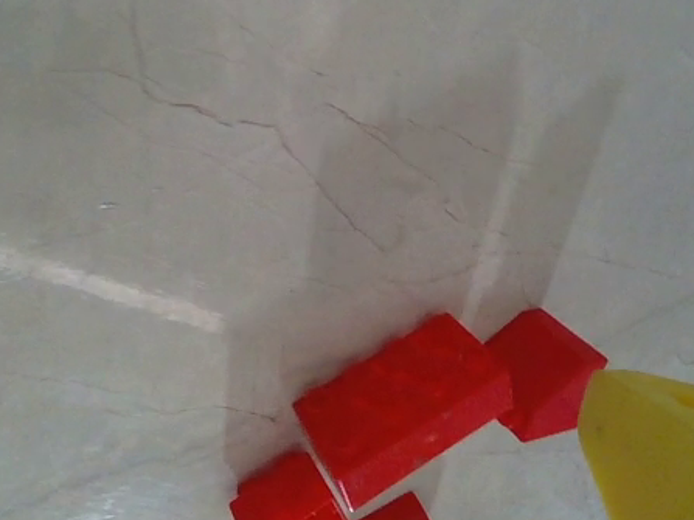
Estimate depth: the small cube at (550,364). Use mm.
approx. 216 mm
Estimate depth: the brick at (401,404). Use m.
approx. 0.189 m
